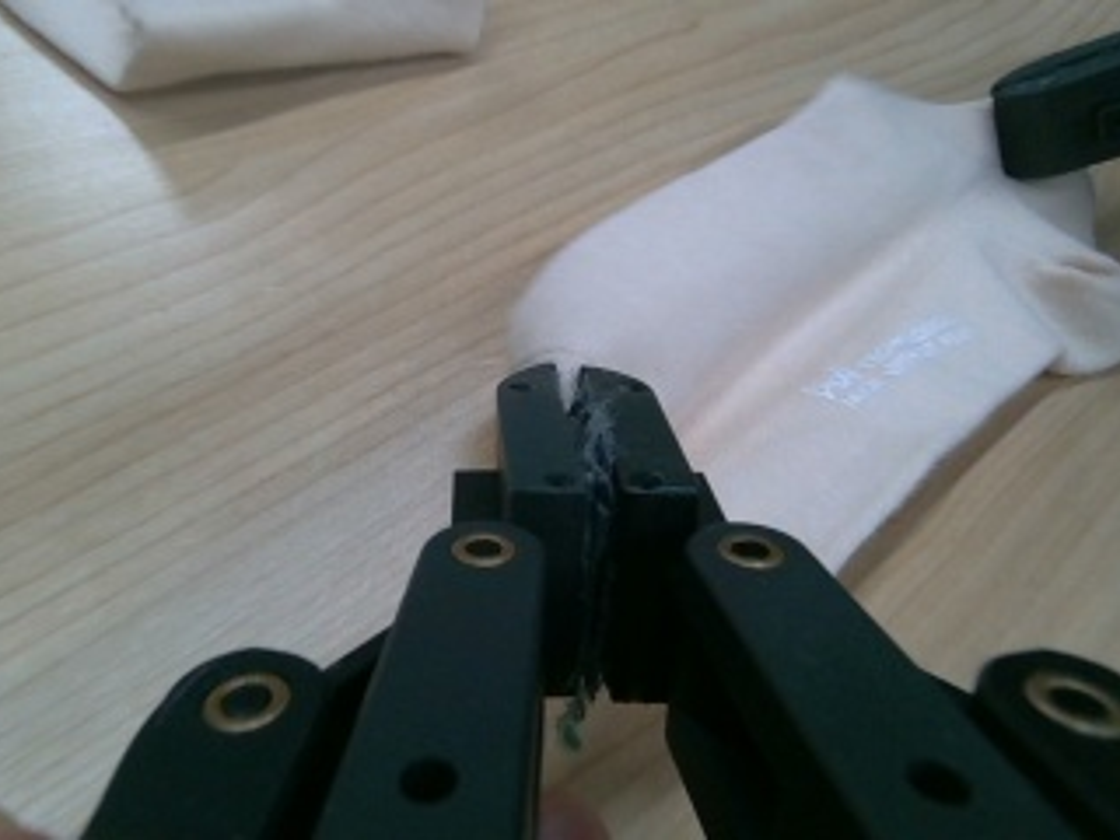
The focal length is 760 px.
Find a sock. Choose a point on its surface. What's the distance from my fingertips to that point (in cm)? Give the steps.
Where the fingertips would meet: pixel (558, 470), depth: about 11.4 cm
Sock: pixel (845, 285), depth: about 16.7 cm
Ahead = object depth - fingertip depth = 16.7 - 11.4 = 5.3 cm
Right of the fingertips: about 6.8 cm
Down from the fingertips: about -3.7 cm
Total distance = sqrt(ahead^2 + right^2 + down^2) = sqrt(5.3^2 + 6.8^2 + (-3.7)^2) = 9.4 cm
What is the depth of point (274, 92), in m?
0.182
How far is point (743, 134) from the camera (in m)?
0.207
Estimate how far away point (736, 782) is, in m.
0.066
